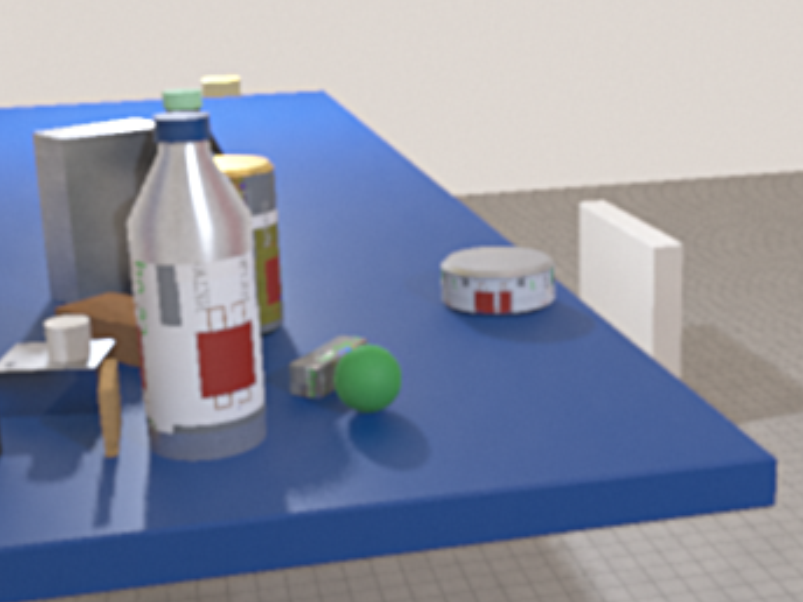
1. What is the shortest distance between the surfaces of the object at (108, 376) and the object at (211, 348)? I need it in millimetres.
15 mm
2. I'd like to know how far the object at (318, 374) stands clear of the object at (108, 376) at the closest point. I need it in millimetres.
102 mm
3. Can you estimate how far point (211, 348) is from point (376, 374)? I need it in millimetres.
103 mm
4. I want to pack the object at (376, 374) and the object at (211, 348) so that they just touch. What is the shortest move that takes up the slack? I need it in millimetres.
44 mm
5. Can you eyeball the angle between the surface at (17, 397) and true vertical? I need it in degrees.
0 degrees
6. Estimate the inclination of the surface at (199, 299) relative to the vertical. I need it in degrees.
0 degrees
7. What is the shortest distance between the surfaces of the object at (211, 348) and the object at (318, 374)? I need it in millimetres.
45 mm
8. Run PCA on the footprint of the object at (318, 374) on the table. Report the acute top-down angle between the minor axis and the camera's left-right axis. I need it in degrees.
27 degrees
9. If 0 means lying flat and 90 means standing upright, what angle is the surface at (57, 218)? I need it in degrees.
90 degrees
